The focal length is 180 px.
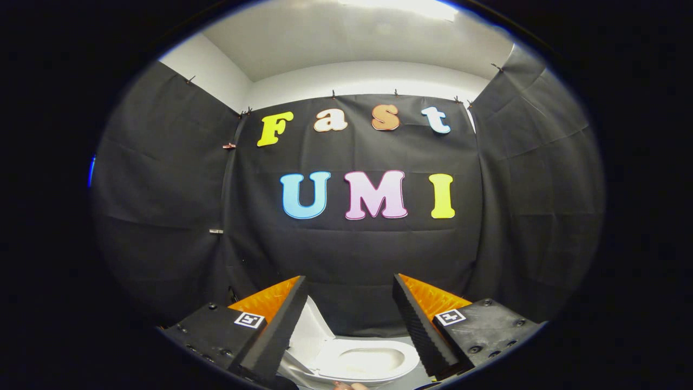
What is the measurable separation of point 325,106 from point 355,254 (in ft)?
4.242

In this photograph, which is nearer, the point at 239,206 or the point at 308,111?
the point at 239,206

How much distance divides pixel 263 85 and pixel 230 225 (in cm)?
195.7

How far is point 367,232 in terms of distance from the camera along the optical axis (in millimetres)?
958

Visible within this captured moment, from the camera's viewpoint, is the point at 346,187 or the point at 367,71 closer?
the point at 346,187

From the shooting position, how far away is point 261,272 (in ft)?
3.161

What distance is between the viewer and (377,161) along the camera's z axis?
1.073 metres

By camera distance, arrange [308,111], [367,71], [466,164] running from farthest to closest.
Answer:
[367,71] > [308,111] > [466,164]

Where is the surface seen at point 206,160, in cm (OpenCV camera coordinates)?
(-105.3, -35.0, 92.9)

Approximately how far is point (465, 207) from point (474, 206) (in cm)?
7.2

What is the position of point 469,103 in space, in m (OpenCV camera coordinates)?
(1.160, -1.114, 1.177)

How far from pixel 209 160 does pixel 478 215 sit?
1.928m

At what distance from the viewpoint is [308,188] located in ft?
3.444

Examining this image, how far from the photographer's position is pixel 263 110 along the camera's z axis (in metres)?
1.319

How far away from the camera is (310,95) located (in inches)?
54.39

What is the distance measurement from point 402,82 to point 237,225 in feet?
6.796

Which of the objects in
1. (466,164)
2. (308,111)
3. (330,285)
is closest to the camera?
(330,285)

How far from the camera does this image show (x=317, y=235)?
0.972 m

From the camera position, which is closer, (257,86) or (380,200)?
(380,200)

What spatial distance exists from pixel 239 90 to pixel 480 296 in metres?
3.228

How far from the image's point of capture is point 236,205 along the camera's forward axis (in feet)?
3.511

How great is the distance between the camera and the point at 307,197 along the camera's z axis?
1.034 metres

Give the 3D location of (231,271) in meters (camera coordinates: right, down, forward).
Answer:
(-0.841, 0.554, 0.947)
